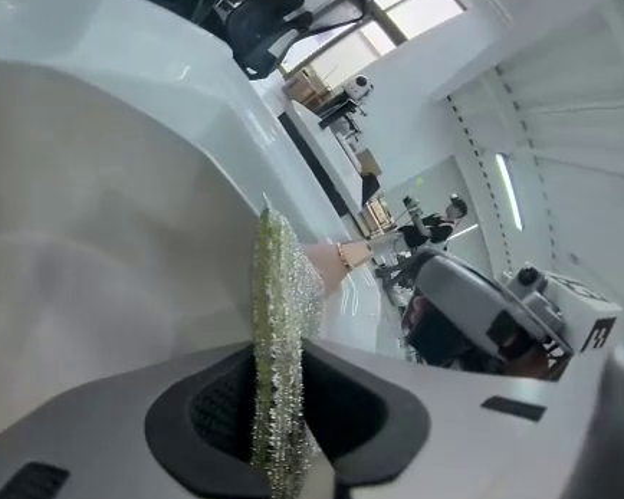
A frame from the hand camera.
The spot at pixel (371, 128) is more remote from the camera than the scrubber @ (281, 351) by 377.9 centimetres.
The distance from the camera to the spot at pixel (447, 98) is 331.0 centimetres.
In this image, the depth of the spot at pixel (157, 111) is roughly 15.3 centimetres.
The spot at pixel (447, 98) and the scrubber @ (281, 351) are 505.2 centimetres apart.
